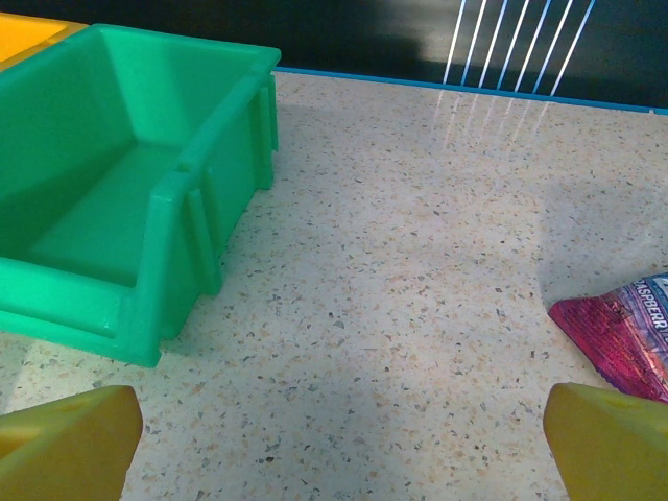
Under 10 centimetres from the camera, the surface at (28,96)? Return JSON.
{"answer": false}
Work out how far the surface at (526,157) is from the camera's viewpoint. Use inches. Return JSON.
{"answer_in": 12.5}
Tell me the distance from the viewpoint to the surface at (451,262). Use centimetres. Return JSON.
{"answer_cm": 23.6}
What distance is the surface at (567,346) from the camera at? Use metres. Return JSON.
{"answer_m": 0.200}
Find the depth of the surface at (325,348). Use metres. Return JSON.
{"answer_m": 0.194}
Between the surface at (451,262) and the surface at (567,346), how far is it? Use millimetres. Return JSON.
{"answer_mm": 72}
